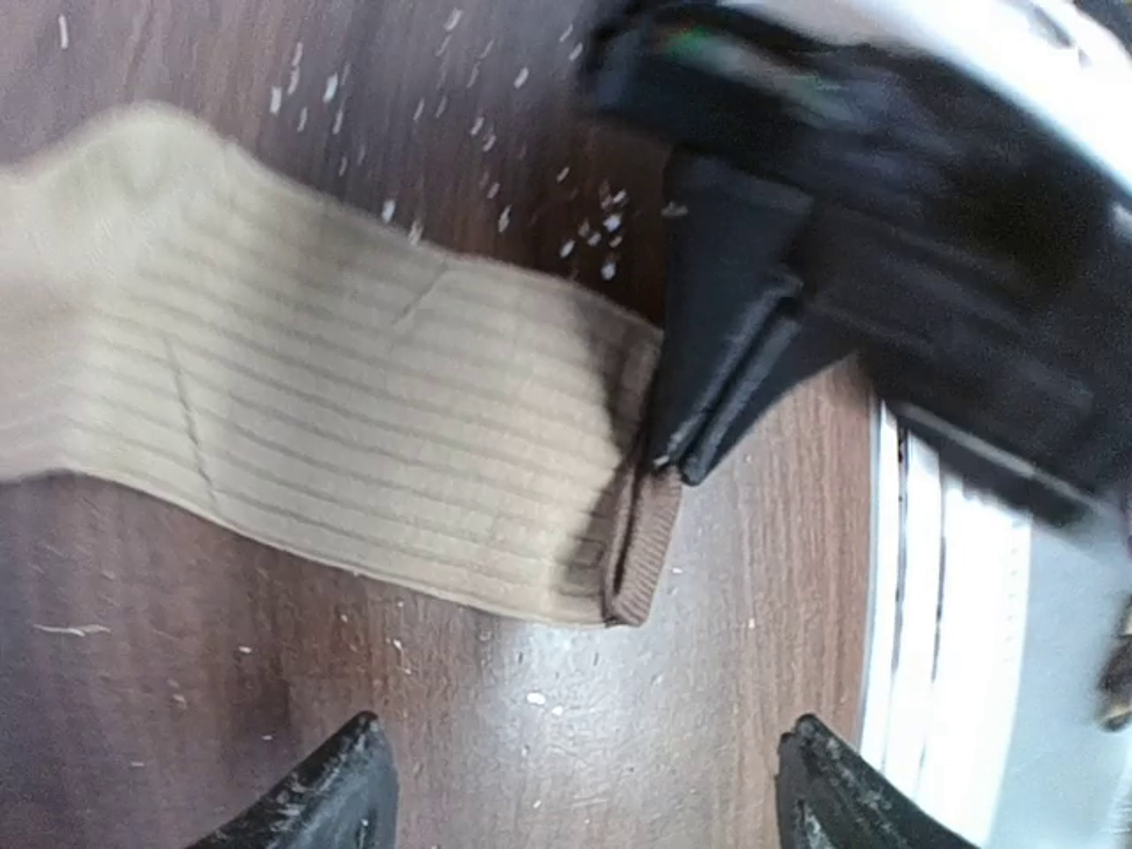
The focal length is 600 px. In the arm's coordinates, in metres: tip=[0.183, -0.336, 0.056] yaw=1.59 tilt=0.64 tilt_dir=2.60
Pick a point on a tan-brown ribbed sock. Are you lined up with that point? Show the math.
Tan-brown ribbed sock: at (407, 414)
Spot straight below the gripper: (511, 673)
Gap right in the image ≈ -0.027 m
Gap up in the image ≈ 0.064 m
Image right, in the arm's axes = (cos(yaw), sin(yaw)) = (cos(1.59), sin(1.59)) = (-0.019, 1.000)
Image up, in the arm's axes = (-sin(yaw), cos(yaw)) = (-1.000, -0.019)
Move = gap right × image right + gap up × image up = -0.027 × (-0.019, 1.000) + 0.064 × (-1.000, -0.019) = (-0.063, -0.028) m
Goal = tip + move = (0.183, -0.336) + (-0.063, -0.028) = (0.120, -0.364) m
Length of the move = √((-0.063)² + (-0.028)²) = 0.069 m
Lined up (within 0.02 m)? 0.069 ≥ 0.02, so no
